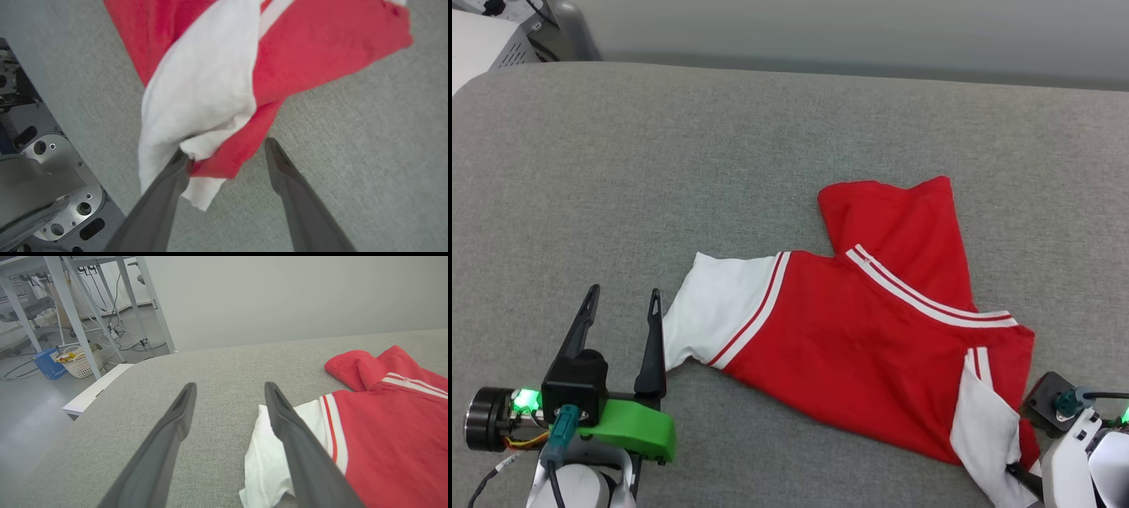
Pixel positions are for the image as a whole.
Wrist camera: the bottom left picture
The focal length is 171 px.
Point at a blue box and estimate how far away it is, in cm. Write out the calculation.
Pixel: (47, 364)
Endpoints: (43, 350), (57, 378)
Apparent span = sqrt((57 - 43)^2 + (378 - 350)^2) = 31 px
Real span: about 21.9 cm
Distance from the camera = focal length * real span / apparent span = 171 * 21.9 / 31 = 120.8 cm
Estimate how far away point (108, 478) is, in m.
0.197
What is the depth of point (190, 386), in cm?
9.9
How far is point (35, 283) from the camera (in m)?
1.619
